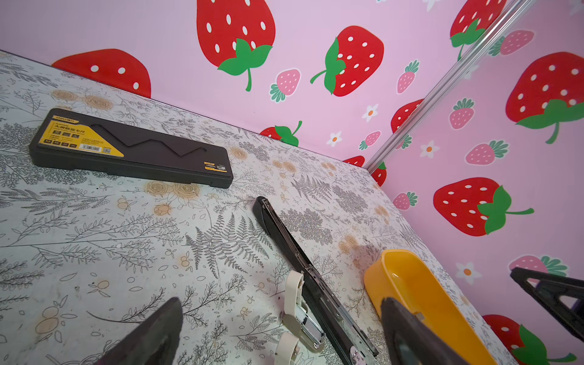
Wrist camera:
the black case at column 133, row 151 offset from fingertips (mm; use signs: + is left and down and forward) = [+219, -2, +236]
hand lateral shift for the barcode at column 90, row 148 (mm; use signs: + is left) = +251
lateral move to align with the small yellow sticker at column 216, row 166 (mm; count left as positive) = +118
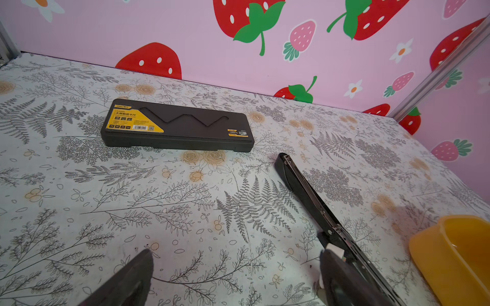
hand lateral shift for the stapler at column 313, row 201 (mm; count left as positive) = -121
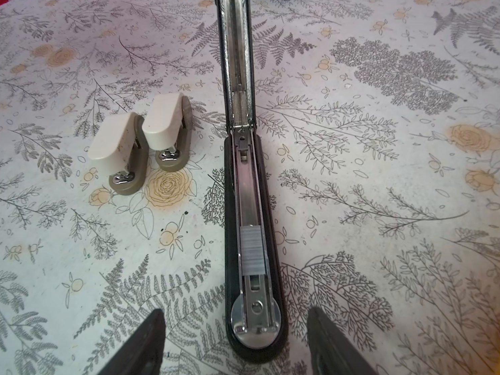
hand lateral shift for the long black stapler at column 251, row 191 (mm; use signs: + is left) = -11
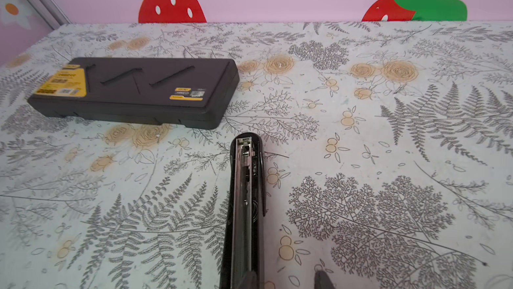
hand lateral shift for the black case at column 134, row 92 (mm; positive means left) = +168
